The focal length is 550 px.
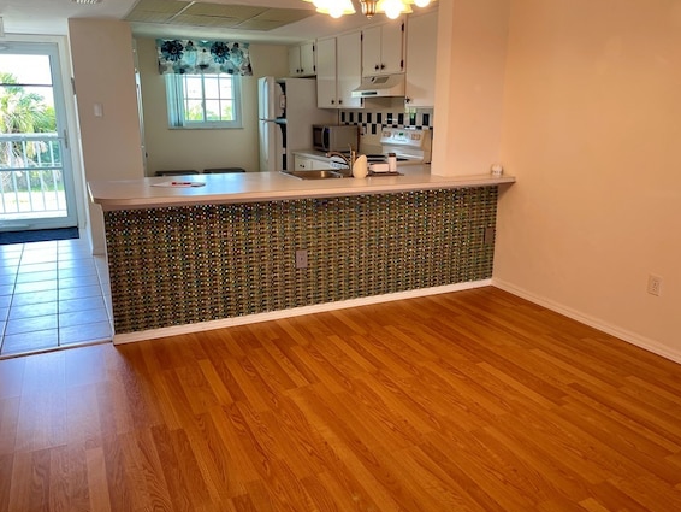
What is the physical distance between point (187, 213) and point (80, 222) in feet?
11.6

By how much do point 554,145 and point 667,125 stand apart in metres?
0.76

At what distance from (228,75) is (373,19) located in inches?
111

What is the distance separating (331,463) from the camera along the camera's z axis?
83.2 inches

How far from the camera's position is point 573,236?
3473mm

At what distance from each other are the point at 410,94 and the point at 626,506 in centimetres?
320

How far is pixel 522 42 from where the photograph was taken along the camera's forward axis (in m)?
3.62

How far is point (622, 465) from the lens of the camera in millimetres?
2094

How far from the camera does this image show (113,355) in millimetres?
3026

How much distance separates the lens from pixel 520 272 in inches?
156

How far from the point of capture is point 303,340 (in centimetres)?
323

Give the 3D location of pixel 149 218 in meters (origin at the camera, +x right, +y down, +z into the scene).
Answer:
(-1.07, -0.21, 3.08)

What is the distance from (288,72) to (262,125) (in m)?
0.87

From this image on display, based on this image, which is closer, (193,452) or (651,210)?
(193,452)

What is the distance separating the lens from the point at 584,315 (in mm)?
3475

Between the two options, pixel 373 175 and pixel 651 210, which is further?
pixel 373 175

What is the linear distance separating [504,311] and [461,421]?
1463mm

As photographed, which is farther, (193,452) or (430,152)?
(430,152)

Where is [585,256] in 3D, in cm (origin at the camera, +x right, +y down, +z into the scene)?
(153, 0, 341)

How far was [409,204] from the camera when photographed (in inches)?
149

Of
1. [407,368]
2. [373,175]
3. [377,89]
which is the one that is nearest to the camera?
[407,368]

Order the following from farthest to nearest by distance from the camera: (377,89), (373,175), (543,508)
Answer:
(377,89) → (373,175) → (543,508)

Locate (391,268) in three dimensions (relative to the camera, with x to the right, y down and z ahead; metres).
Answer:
(0.36, 0.08, 3.86)
